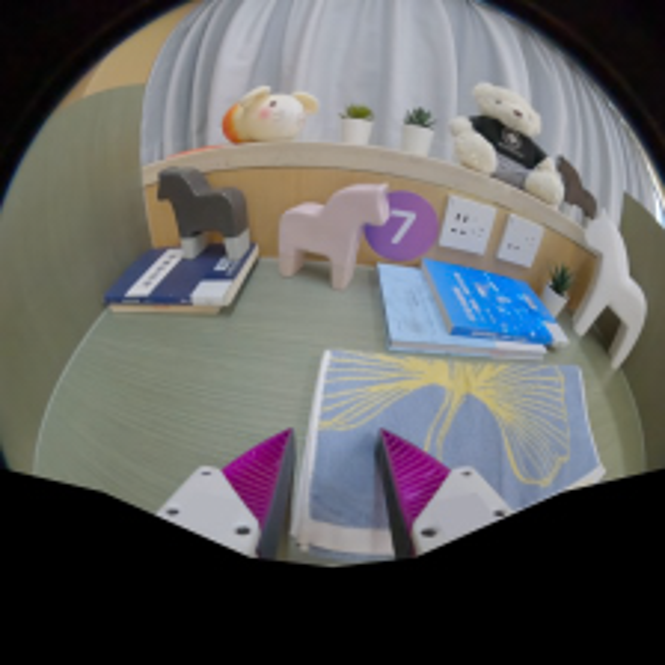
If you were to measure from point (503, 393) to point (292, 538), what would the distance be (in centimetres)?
24.2

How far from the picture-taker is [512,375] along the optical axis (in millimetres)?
244

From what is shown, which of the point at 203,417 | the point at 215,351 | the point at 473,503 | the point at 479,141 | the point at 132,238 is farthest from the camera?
the point at 132,238

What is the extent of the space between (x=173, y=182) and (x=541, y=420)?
0.54 meters

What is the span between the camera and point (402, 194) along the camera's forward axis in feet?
1.09

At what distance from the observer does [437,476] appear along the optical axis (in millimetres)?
97

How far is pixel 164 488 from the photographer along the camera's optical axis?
14.5 cm

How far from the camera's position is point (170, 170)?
0.26m

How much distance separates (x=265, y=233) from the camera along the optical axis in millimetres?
386

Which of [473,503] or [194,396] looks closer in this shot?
[473,503]

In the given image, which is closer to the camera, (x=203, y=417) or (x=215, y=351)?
(x=203, y=417)

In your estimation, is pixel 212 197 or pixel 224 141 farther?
pixel 224 141

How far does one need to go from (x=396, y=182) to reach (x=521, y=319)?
26.8 cm

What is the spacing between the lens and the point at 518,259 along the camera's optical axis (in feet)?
1.20

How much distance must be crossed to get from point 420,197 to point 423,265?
0.11 metres

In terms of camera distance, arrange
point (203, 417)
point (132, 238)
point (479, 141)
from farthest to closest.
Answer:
point (132, 238) → point (479, 141) → point (203, 417)

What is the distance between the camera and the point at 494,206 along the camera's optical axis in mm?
319

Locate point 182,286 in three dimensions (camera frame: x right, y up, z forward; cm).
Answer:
(-19.8, 5.9, 29.7)

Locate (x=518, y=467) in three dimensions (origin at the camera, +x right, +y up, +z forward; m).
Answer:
(0.169, -0.124, 0.164)

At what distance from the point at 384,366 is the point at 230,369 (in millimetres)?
156

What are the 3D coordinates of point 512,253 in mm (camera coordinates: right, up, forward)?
(314, 137, 360)

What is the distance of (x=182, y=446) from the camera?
0.18m

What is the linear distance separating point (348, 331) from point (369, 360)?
50 mm
